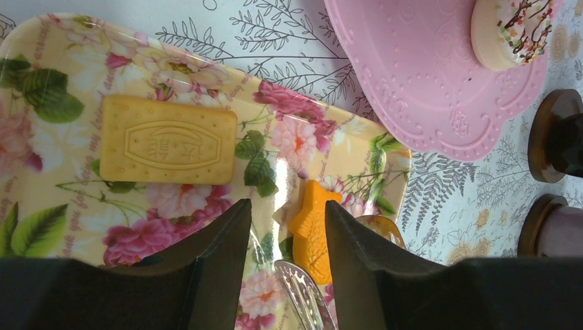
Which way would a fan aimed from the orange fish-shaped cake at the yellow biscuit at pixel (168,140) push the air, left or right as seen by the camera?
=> left
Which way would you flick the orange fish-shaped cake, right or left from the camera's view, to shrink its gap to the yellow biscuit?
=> left
